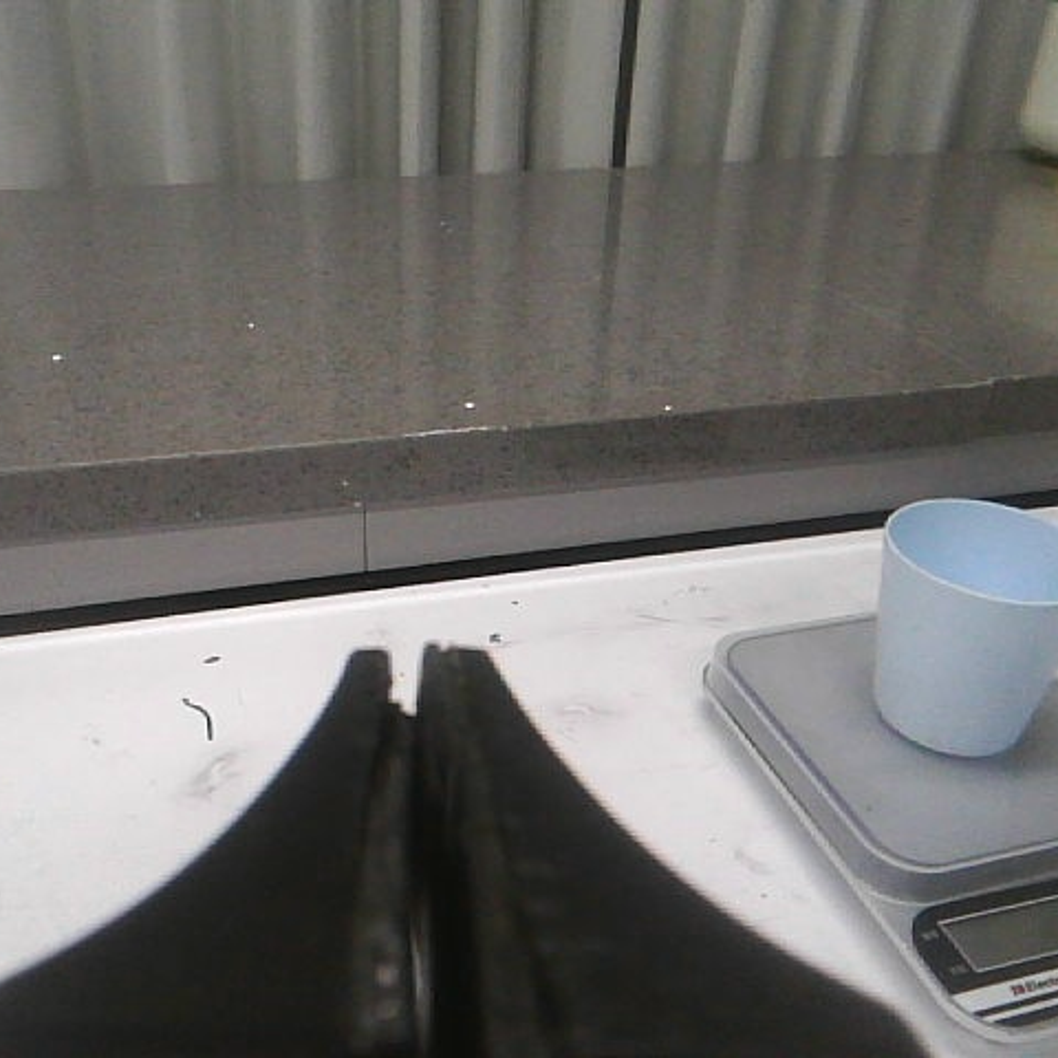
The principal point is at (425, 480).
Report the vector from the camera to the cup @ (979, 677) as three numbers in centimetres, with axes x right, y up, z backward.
(20.8, -7.4, -40.9)
